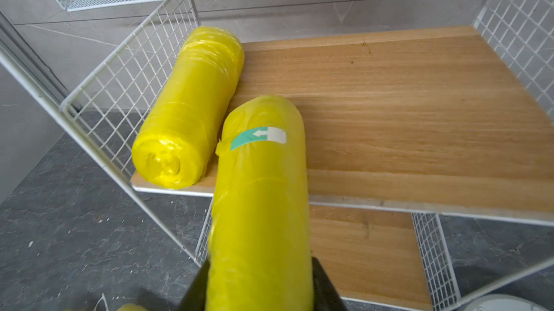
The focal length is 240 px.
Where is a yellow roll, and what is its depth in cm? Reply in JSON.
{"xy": [173, 146], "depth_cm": 14.0}
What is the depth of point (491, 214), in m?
0.127
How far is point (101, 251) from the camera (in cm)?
40.7
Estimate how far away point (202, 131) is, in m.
0.152
